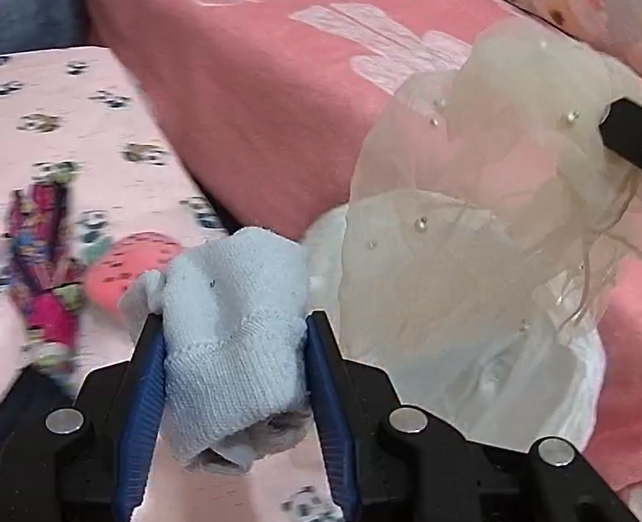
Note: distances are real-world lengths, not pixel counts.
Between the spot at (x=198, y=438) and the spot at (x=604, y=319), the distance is 438 millimetres.
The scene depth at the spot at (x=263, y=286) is 121 millimetres.
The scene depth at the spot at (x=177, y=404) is 108 millimetres.
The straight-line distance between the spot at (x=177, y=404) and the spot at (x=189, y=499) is 159 millimetres.
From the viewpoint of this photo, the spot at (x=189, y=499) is 234 millimetres away.
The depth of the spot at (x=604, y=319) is 425 millimetres.
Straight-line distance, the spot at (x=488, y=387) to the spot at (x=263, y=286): 398 millimetres.
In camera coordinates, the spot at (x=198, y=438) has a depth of 107 millimetres.
